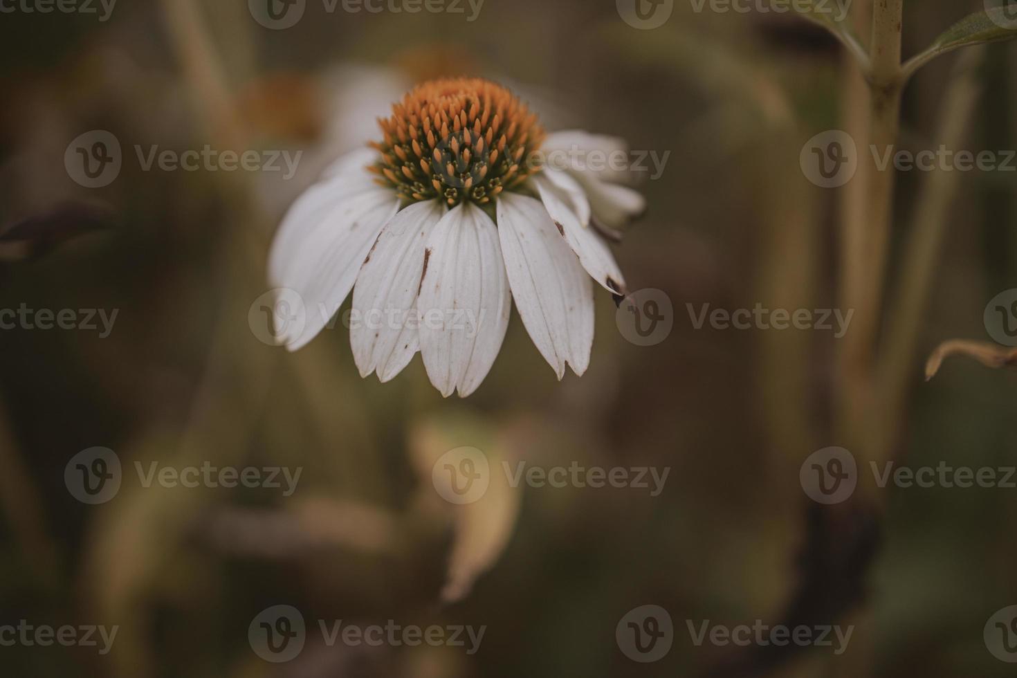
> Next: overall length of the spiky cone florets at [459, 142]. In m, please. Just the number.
0.033
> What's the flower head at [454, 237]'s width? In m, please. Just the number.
0.068
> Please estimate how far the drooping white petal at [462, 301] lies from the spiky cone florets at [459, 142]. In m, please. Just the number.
0.035
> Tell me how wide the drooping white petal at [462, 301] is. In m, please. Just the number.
0.016
